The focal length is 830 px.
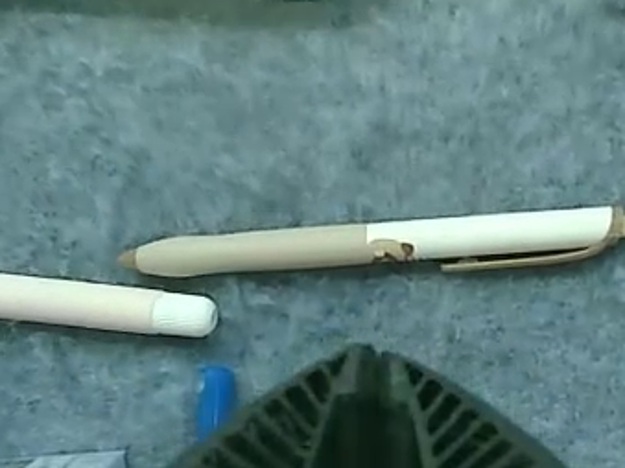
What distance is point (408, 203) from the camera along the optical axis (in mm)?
224

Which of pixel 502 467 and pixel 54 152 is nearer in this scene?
pixel 502 467

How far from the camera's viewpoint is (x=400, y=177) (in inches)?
8.80

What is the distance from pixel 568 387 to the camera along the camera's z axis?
0.720 feet

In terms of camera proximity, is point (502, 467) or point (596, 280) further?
point (596, 280)

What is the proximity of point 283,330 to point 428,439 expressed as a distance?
0.129m

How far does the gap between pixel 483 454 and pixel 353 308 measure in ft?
0.419

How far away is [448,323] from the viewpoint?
224 mm

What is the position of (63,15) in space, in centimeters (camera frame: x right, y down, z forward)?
(-6.7, -6.0, 23.8)

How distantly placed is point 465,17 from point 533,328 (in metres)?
0.086

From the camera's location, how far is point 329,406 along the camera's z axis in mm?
113

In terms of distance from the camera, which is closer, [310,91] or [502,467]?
[502,467]

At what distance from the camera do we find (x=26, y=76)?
24.1cm

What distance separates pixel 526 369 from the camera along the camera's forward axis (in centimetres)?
22.1

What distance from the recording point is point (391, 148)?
0.223 meters

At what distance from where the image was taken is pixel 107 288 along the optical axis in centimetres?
23.4

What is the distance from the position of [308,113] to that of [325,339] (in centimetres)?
6.2

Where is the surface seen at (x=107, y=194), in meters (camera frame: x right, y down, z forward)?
(-0.055, -0.011, 0.239)

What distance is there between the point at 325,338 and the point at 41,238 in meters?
0.083

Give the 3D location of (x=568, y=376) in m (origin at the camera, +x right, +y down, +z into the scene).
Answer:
(0.069, 0.039, 0.219)

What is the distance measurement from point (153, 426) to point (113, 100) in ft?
0.298
